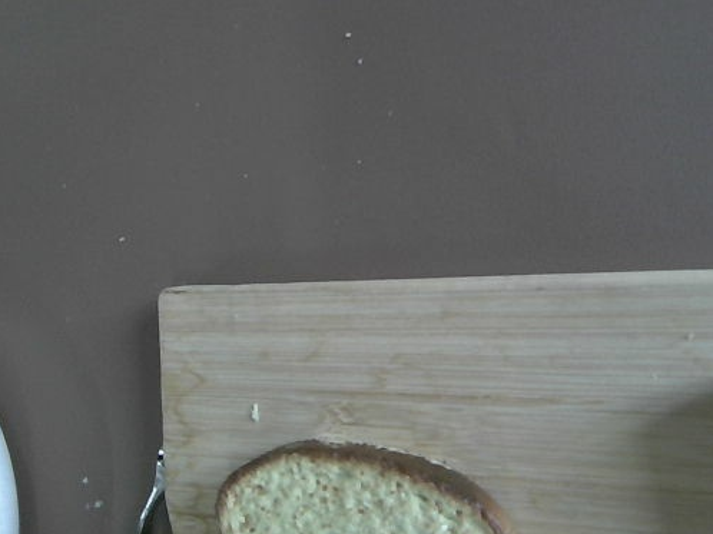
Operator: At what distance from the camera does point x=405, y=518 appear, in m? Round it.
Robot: Point x=405, y=518 sits about 0.21 m away.
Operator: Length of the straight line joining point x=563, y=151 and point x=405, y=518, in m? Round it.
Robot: Straight line: 0.13 m.
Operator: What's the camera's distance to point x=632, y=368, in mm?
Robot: Point x=632, y=368 sits about 204 mm away.
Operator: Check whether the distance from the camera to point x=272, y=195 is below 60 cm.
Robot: yes
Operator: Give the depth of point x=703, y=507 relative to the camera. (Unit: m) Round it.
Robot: Its depth is about 0.20 m.
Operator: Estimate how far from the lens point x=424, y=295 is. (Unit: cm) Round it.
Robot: The depth is 23 cm.
